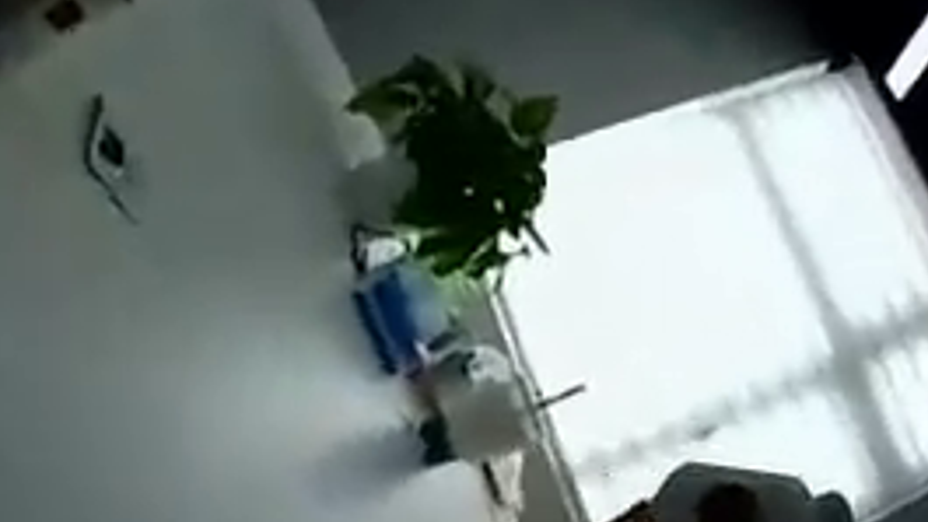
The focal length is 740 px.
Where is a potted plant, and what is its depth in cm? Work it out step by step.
Location: (467, 180)
Endpoints: (382, 164), (546, 177)
Size in pixels = √((546 - 382)² + (177 - 164)²) = 165 px
Real size ≈ 27.3 cm
Depth = focal length · real size / size in pixels = 740 · 27.3 / 165 = 122.4 cm
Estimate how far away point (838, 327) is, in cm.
249.9
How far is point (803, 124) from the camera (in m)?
2.732
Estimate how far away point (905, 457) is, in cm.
236.0
